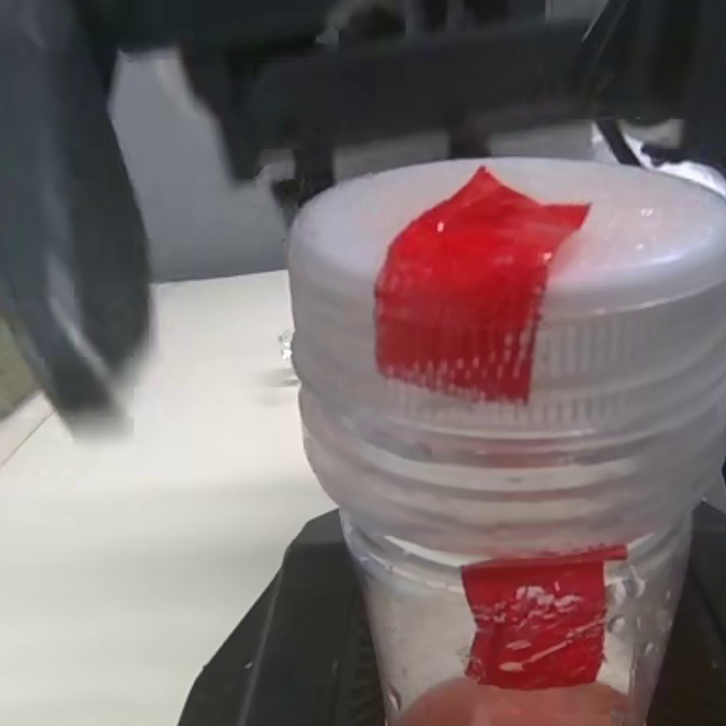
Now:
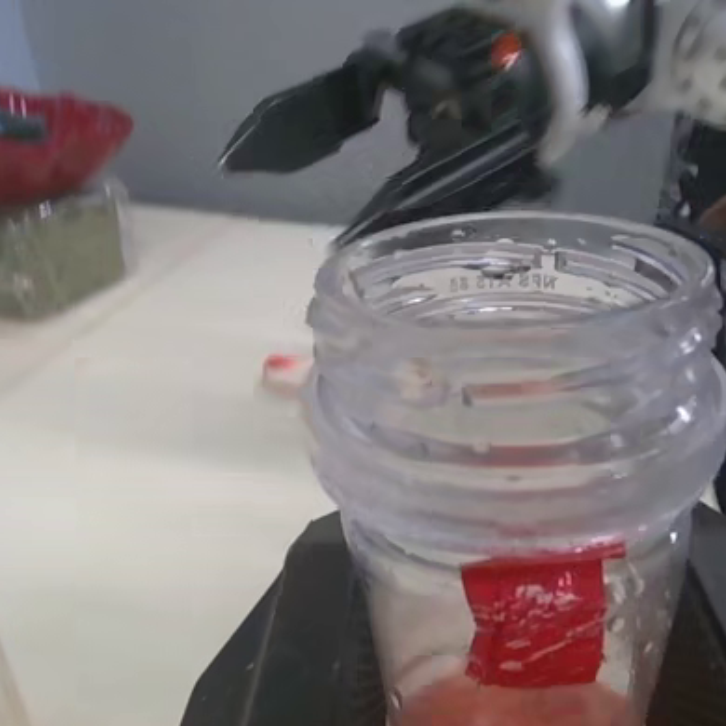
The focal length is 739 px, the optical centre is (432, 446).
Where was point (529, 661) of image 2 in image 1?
on the gripper
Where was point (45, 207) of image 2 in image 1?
out of view
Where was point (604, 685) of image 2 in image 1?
on the gripper
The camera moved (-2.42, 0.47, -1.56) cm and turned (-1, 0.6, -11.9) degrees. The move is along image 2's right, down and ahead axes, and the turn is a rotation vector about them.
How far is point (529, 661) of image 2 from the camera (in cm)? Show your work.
Same point in image 1: it moves with the camera, so can't triangulate
Depth ≈ 6.5 cm
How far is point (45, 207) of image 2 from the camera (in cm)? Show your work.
Same point in image 1: out of view, so can't triangulate
Depth ≈ 47.0 cm
